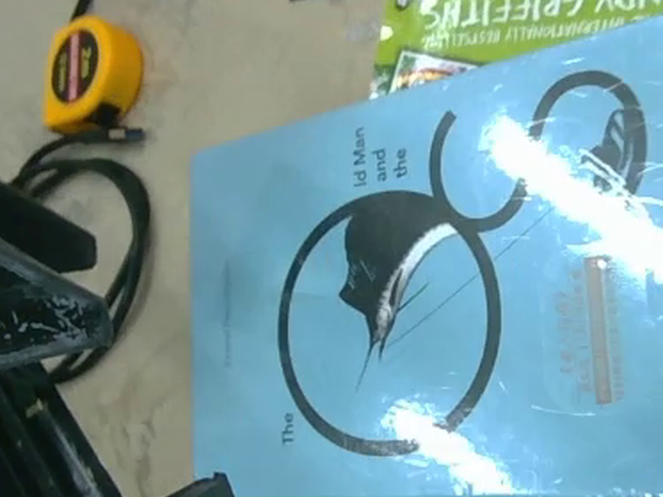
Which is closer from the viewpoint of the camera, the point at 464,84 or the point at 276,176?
the point at 464,84

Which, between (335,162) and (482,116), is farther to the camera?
(335,162)

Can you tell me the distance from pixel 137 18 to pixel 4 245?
0.877 feet

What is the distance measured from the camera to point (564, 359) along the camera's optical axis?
0.221m

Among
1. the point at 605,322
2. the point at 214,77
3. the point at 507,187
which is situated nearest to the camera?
the point at 605,322

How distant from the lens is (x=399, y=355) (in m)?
0.257

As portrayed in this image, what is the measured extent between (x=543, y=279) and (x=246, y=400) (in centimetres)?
12.6

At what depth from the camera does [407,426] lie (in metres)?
0.251

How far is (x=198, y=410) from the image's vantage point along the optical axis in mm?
311

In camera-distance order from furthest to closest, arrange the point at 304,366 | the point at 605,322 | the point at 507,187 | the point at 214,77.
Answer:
the point at 214,77 → the point at 304,366 → the point at 507,187 → the point at 605,322

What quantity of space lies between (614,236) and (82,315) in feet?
0.486

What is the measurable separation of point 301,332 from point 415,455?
64mm

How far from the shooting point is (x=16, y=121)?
505 millimetres

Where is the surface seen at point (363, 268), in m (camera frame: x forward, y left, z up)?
(0.272, -0.012, -0.007)

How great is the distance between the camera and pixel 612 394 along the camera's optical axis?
21.0 centimetres

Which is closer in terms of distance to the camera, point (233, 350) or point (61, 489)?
point (233, 350)

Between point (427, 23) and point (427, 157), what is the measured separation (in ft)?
0.187

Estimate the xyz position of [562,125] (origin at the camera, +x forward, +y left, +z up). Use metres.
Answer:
(0.234, -0.072, 0.038)

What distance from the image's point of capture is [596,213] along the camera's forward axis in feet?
0.728

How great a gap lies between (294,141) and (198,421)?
0.115 metres

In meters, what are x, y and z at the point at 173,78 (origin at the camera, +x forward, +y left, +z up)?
(0.418, 0.078, 0.086)

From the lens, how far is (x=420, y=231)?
0.852 feet

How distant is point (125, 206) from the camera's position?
1.395ft
